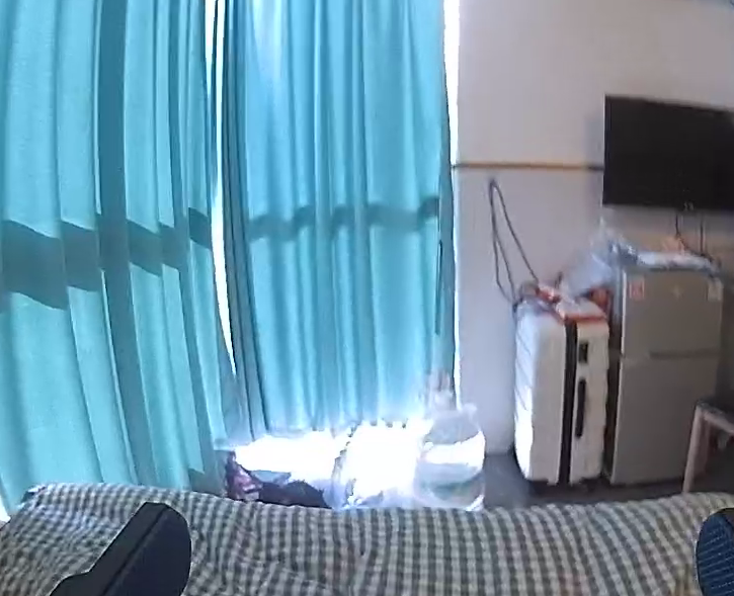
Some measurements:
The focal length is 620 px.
Q: Where along the depth axis is point (277, 450), counting from the camera?
(A) 5.0 ft
(B) 3.1 ft
(C) 1.9 ft
(D) 8.0 ft
A: D
Q: Please tell me the depth of point (596, 244) as seen from the camera.
(A) 7.4 ft
(B) 4.2 ft
A: A
Q: distance camera point (564, 24)
(A) 30.4 ft
(B) 62.3 ft
(C) 7.3 ft
(D) 14.9 ft
A: C
Q: Report the depth value at point (20, 61).
(A) 2.0 ft
(B) 3.5 ft
(C) 11.4 ft
(D) 6.4 ft
A: B
Q: Estimate the camera's range to point (559, 203).
(A) 46.3 ft
(B) 25.4 ft
(C) 7.6 ft
(D) 13.9 ft
A: C
Q: What's the z-distance of point (628, 302) from the camera?
(A) 11.0 ft
(B) 6.5 ft
A: B
